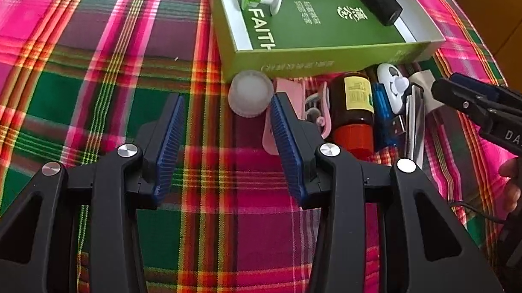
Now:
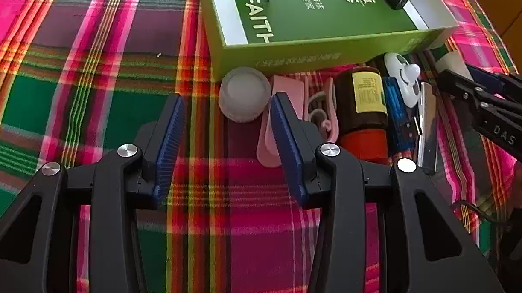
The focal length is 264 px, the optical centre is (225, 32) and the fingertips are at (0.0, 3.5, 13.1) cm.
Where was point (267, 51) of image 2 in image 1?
[271, 56]
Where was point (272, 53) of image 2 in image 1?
[275, 58]
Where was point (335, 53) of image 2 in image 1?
[329, 61]
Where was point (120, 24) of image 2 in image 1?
[140, 31]
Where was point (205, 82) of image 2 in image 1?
[217, 83]
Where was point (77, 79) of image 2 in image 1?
[102, 77]
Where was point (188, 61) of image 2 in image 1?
[201, 65]
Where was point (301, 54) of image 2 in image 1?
[299, 61]
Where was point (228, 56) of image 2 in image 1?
[238, 60]
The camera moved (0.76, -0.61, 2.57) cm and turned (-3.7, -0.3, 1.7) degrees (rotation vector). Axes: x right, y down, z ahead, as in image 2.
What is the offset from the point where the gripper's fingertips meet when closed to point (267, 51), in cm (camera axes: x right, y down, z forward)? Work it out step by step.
Match in image 1: (271, 56)
Lens distortion: small
Corrected for the turn = (271, 56) rotated by (3.7, 0.3, -1.7) degrees = (273, 38)
Shift in y = 38 - 51 = -13 px
Pixels from centre = 38 - 32 = 6 px
Depth = (focal length * move down - pixels from centre * move ahead) / shift = (264 * (-0.61) - 6 * 2.57) / (-13) = (-161.04 - 15.42) / (-13) = -176.46 / (-13) = 13.6 cm
Right of the camera = (x - centre x) * depth / focal length = (267 - 225) * 13.6 / 264 = 2.2 cm
Down from the camera = (y - centre y) * depth / focal length = (51 - 32) * 13.6 / 264 = 1.0 cm
Offset = (right, down, depth) - fingertips = (2.2, 1.0, 13.6) - (0.0, 3.5, 13.1) = (2.2, -2.5, 0.5) cm
Is that point where the fingertips would close? no
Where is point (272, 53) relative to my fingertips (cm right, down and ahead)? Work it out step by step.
Match in image 1: (275, 58)
Lens distortion: too large to triangulate
Depth by eye: about 13.9 cm
Right of the camera = (x - centre x) * depth / focal length = (272 - 225) * 13.9 / 264 = 2.5 cm
Down from the camera = (y - centre y) * depth / focal length = (53 - 32) * 13.9 / 264 = 1.1 cm
Offset = (right, down, depth) - fingertips = (2.5, 1.1, 13.9) - (0.0, 3.5, 13.1) = (2.5, -2.4, 0.8) cm
Is that point where the fingertips would close? no
